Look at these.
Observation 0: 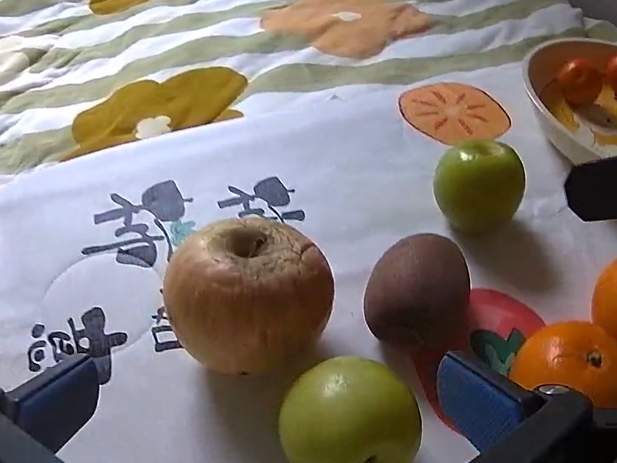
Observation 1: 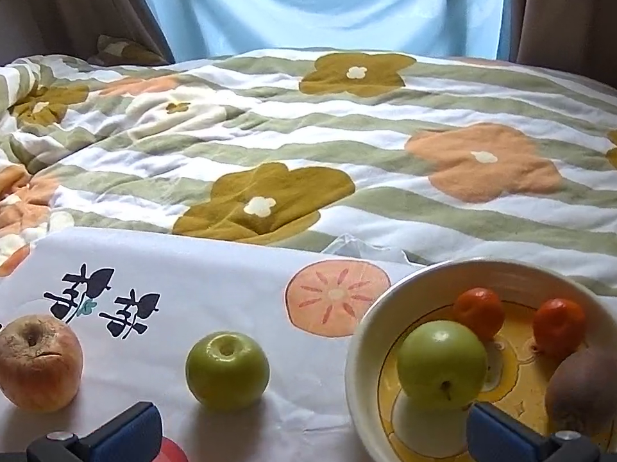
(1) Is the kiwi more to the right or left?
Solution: right
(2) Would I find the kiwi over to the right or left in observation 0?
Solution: right
